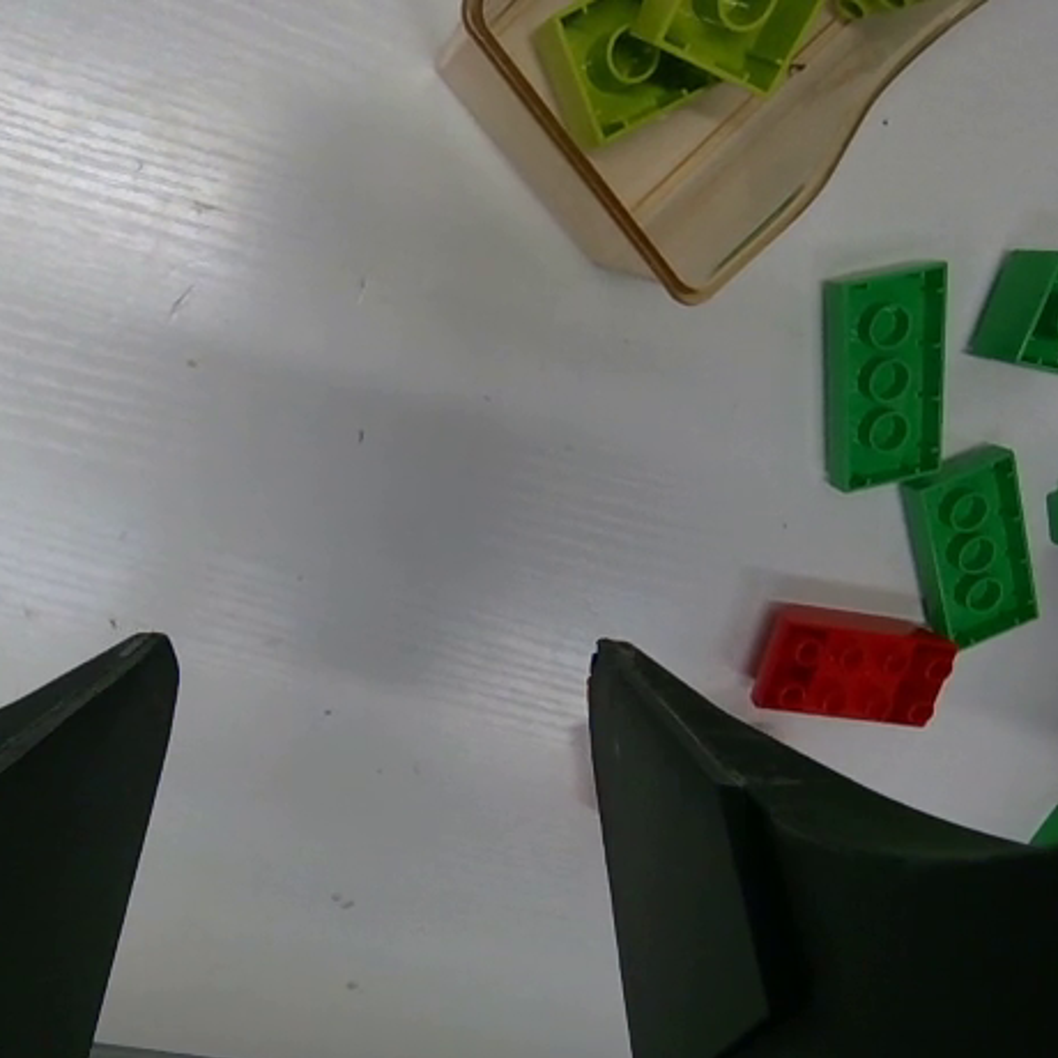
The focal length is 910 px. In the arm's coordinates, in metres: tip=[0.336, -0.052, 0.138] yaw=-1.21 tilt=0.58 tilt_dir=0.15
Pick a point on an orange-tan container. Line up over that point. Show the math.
Orange-tan container: pixel (675, 205)
Going straight down, the gripper lands at: (326, 483)
Offset right in the image: about 0.098 m
Offset up in the image: about 0.078 m
Image right, in the arm's axes = (cos(yaw), sin(yaw)) = (cos(-1.21), sin(-1.21)) = (0.353, -0.936)
Image up, in the arm's axes = (-sin(yaw), cos(yaw)) = (0.936, 0.353)
Move = offset right * image right + offset up * image up = 0.098 * (0.353, -0.936) + 0.078 * (0.936, 0.353) = (0.108, -0.064) m
New position = tip + move = (0.336, -0.052) + (0.108, -0.064) = (0.444, -0.116) m
Distance to move = sqrt(0.108^2 + (-0.064)^2) = 0.126 m
Lined up before moving (within 0.02 m)? 0.126 >= 0.02, so no
